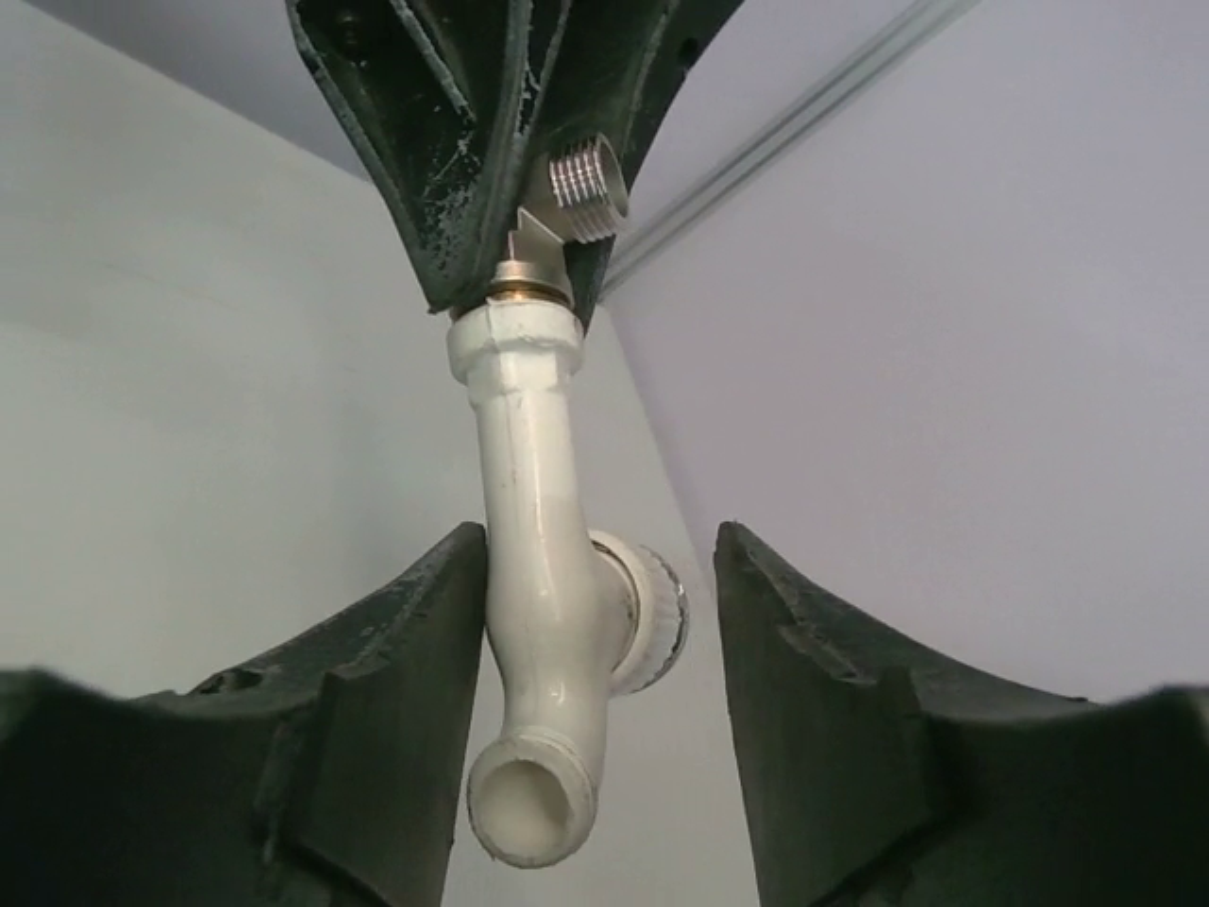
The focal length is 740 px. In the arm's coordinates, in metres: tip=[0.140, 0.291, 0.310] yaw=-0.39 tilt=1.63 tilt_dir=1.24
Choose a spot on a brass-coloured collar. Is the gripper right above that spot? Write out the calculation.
Brass-coloured collar: pixel (529, 284)
Going straight down, the gripper lands at: (601, 536)
Gap right in the image ≈ -0.039 m
Gap up in the image ≈ 0.028 m
Image right, in the arm's axes = (cos(yaw), sin(yaw)) = (cos(-0.39), sin(-0.39)) = (0.925, -0.380)
Image up, in the arm's axes = (-sin(yaw), cos(yaw)) = (0.380, 0.925)
Move = gap right × image right + gap up × image up = -0.039 × (0.925, -0.380) + 0.028 × (0.380, 0.925) = (-0.025, 0.041) m
Goal = tip + move = (0.140, 0.291) + (-0.025, 0.041) = (0.115, 0.332) m
Length of the move = √((-0.025)² + 0.041²) = 0.048 m
Lined up (within 0.02 m)? 0.048 ≥ 0.02, so no
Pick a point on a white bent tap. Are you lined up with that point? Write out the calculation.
White bent tap: pixel (546, 626)
Going straight down, the gripper lands at: (601, 536)
Gap right in the image ≈ -0.015 m
Gap up in the image ≈ -0.028 m
Image right, in the arm's axes = (cos(yaw), sin(yaw)) = (cos(-0.39), sin(-0.39)) = (0.925, -0.380)
Image up, in the arm's axes = (-sin(yaw), cos(yaw)) = (0.380, 0.925)
Move = gap right × image right + gap up × image up = -0.015 × (0.925, -0.380) + (-0.028) × (0.380, 0.925) = (-0.025, -0.020) m
Goal = tip + move = (0.140, 0.291) + (-0.025, -0.020) = (0.115, 0.271) m
Length of the move = √((-0.025)² + (-0.020)²) = 0.032 m
Lined up (within 0.02 m)? 0.032 ≥ 0.02, so no
